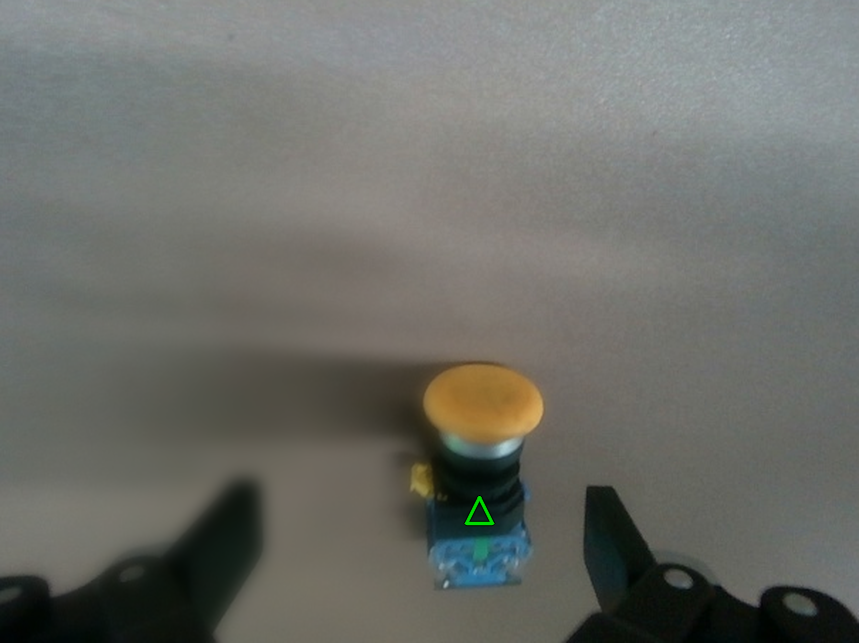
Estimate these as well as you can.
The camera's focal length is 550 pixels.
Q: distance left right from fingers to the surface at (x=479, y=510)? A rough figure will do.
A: 17 mm right
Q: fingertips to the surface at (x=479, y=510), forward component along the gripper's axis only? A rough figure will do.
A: Approximately 10 mm
